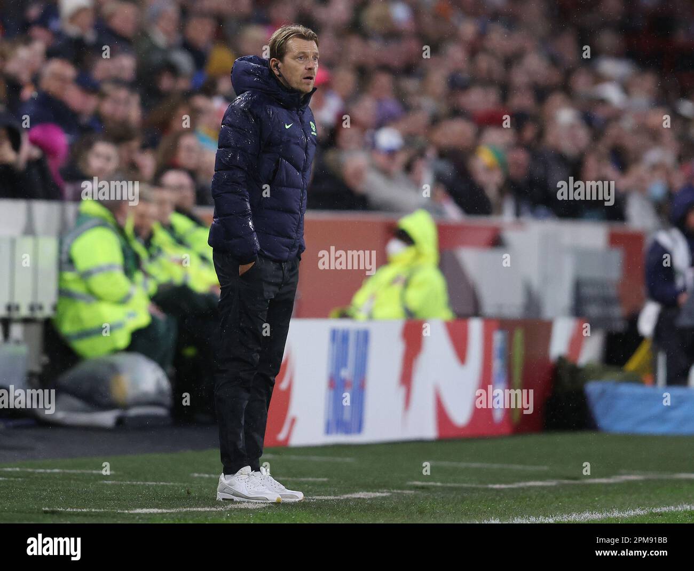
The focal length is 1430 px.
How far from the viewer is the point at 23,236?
36.1ft

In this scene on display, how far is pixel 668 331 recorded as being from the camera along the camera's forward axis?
13906 mm

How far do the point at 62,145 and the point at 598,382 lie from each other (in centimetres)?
525

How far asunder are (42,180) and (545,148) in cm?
842

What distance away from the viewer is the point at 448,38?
19.5m

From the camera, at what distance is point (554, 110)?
19.6m

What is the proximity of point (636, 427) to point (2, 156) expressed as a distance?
602 centimetres

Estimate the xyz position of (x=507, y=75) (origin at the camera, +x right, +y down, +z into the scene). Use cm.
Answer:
(224, -293, 1991)

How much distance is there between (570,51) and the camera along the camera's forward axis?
73.3 ft

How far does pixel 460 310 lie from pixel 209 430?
3995 millimetres

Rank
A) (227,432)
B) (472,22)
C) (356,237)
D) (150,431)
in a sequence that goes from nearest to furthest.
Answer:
(227,432) → (150,431) → (356,237) → (472,22)

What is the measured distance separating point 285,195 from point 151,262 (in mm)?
5401

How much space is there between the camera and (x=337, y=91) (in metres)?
16.0

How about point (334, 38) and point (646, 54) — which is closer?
point (334, 38)

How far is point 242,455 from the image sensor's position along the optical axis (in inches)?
267

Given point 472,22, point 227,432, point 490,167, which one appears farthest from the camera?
point 472,22

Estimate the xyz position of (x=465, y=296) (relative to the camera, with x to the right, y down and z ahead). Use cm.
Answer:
(119, 11, 1435)

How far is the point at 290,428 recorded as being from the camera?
432 inches

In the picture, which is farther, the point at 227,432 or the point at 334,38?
the point at 334,38

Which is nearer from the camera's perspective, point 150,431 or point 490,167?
point 150,431

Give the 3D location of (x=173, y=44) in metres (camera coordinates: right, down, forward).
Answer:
(-1.79, -2.48, 14.69)

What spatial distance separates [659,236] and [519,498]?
6.81 m

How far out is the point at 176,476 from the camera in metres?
8.30
